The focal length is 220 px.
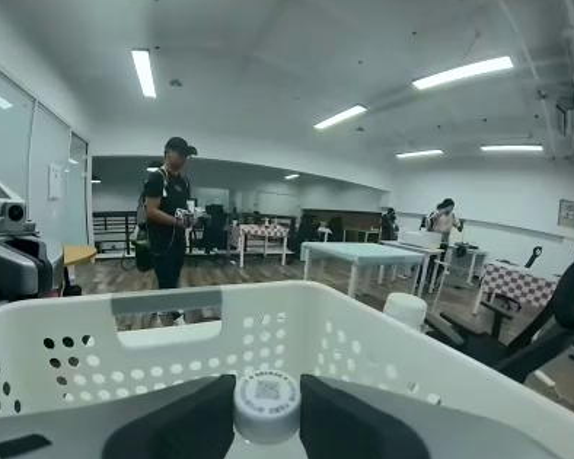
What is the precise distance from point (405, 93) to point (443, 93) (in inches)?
26.89

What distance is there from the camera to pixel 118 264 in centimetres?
350.6

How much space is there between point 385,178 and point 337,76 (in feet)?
12.650

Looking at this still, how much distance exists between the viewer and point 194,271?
3.490m

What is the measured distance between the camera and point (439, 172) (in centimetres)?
557.7

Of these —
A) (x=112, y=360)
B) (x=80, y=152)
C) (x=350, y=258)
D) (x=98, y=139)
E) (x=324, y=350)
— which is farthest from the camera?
(x=98, y=139)

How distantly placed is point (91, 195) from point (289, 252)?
4373 mm

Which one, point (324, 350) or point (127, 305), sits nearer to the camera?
point (127, 305)

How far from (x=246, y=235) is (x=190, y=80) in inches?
128.42

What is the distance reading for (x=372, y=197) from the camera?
682.5 centimetres

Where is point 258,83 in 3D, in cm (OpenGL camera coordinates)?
(-50.3, 287.0, -402.3)

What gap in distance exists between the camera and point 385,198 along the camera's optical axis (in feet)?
22.623

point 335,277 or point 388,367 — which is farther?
point 335,277

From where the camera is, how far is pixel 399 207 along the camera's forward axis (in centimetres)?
648.7

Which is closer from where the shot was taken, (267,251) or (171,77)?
(171,77)

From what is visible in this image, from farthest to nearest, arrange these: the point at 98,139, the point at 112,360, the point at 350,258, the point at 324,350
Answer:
the point at 98,139, the point at 350,258, the point at 324,350, the point at 112,360

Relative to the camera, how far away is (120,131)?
12.200ft

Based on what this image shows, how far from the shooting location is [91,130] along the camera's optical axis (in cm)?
333.9

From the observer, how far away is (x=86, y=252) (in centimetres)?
125.8

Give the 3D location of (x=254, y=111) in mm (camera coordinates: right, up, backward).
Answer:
(-711, 2743, -4886)

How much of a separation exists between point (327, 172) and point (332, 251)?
163.46 inches

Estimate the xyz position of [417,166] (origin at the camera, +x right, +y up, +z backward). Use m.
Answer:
(3.817, 1.925, -6.099)

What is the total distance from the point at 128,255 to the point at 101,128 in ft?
8.907
